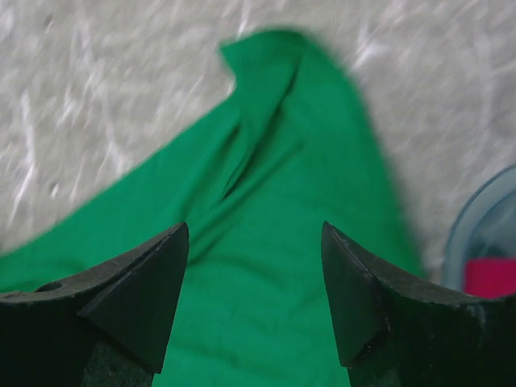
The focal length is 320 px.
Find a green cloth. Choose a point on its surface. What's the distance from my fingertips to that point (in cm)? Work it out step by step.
Where the fingertips would meet: pixel (253, 231), depth ≈ 14.9 cm
Green cloth: pixel (282, 160), depth ≈ 29.3 cm
Forward = object depth - fingertip depth = 29.3 - 14.9 = 14.4 cm
Right of the fingertips ≈ 2.2 cm
Down from the fingertips ≈ -4.7 cm
Distance = sqrt(forward^2 + right^2 + down^2) = sqrt(14.4^2 + 2.2^2 + (-4.7)^2) = 15.3 cm
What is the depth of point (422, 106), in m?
0.268
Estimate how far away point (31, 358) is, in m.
0.055
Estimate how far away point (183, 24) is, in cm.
32.6
